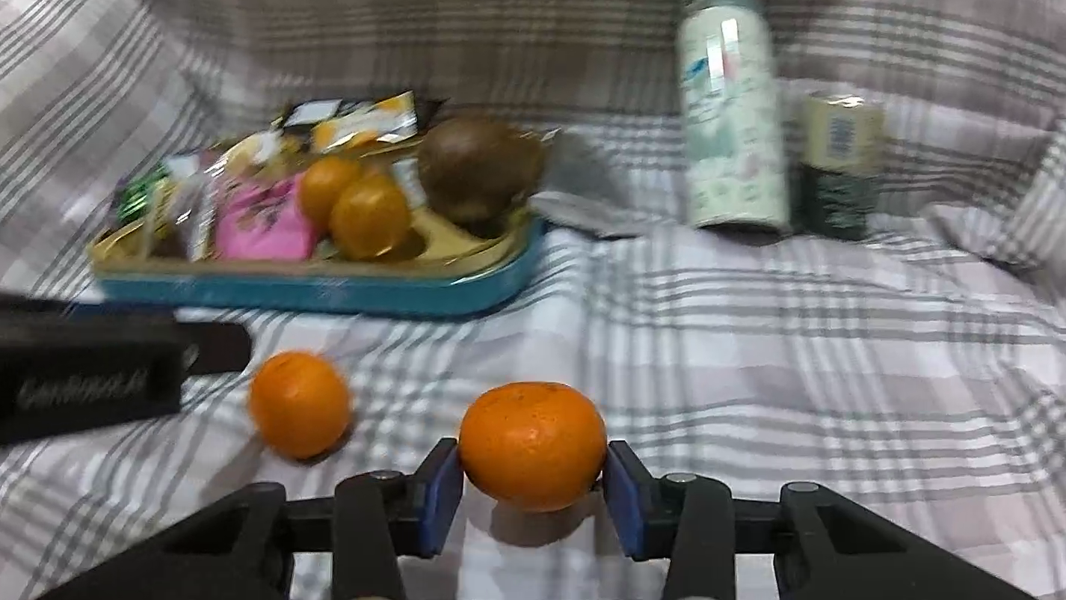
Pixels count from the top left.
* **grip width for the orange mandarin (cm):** 3.7
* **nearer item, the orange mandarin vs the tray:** orange mandarin
